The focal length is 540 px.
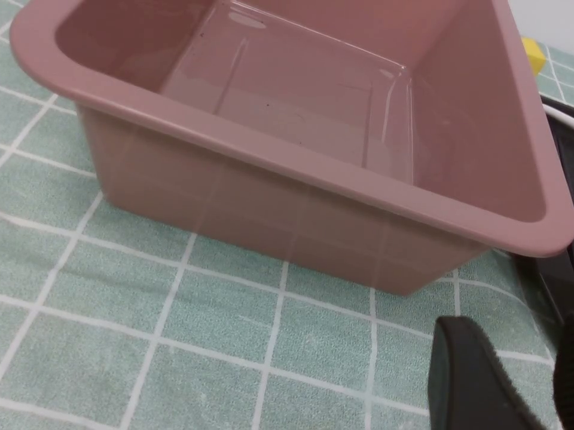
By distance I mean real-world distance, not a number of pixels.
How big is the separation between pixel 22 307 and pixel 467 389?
185 millimetres

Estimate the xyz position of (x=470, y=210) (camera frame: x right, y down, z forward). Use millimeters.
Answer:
(70, -2, 203)

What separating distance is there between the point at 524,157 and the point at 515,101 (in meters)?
0.044

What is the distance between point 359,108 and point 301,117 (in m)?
0.053

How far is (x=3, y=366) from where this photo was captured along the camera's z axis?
0.657 feet

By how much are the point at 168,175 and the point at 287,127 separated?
0.135 metres

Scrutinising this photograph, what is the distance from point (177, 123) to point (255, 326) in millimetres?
103

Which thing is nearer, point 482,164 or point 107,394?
point 107,394

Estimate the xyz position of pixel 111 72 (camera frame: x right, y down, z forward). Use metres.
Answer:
(-0.081, -0.066, 0.256)

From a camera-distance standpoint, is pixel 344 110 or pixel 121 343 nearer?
pixel 121 343

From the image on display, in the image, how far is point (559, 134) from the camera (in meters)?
0.455

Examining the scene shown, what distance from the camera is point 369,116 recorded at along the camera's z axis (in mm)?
384

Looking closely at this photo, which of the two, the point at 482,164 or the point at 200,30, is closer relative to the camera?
the point at 482,164

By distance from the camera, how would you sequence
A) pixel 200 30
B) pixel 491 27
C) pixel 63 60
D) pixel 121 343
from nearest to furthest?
pixel 63 60, pixel 121 343, pixel 491 27, pixel 200 30

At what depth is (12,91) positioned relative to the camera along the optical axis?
294 mm

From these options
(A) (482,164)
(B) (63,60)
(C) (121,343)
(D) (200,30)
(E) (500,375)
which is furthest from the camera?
(D) (200,30)

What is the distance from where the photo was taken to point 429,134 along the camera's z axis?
363mm

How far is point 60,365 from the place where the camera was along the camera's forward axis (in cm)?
20.6

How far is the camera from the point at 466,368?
0.093m

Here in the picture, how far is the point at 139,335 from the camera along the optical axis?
22.3cm

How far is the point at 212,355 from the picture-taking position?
8.95 inches

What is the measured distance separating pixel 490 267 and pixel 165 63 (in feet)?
0.758

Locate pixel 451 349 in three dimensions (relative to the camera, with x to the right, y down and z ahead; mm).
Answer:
(30, 25, 99)
